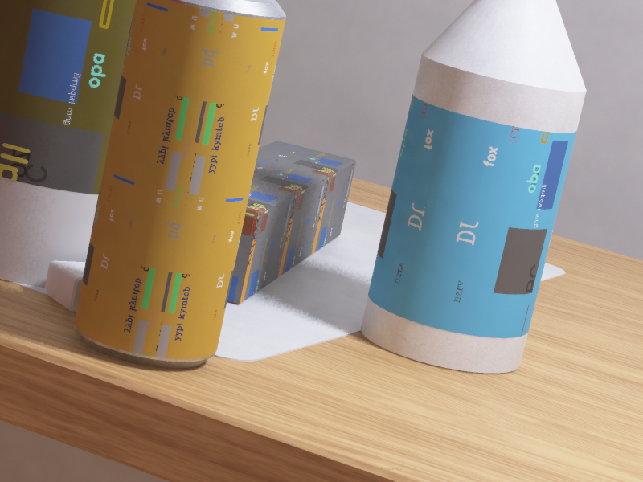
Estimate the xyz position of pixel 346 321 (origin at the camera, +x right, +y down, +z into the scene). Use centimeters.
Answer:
(1.1, 3.4, 81.2)

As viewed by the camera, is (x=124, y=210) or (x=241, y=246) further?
(x=241, y=246)

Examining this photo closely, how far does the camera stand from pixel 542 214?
0.771m

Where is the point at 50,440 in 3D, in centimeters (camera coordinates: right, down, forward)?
(-20.8, 15.3, 147.9)

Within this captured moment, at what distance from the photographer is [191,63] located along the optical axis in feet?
2.169

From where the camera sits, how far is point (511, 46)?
2.474 feet

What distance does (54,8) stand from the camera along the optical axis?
73.9cm

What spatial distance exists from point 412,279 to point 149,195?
0.467 feet

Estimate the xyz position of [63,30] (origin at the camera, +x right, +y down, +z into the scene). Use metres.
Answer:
(-0.099, -0.081, 0.741)

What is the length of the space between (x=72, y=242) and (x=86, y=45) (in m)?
0.078

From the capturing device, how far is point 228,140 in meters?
0.672

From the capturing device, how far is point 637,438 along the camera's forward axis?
2.406ft

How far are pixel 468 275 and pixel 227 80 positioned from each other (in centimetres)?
15.1

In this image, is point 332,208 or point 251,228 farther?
point 332,208

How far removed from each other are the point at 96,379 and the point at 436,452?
0.120 meters

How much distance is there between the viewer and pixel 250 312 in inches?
31.26

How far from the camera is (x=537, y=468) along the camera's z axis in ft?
2.194

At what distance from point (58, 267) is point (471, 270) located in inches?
6.38

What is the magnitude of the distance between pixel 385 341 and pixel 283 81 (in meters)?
0.610

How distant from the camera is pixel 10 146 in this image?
75.2cm

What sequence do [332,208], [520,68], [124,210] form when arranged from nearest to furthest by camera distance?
1. [124,210]
2. [520,68]
3. [332,208]

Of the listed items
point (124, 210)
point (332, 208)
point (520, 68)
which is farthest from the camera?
point (332, 208)
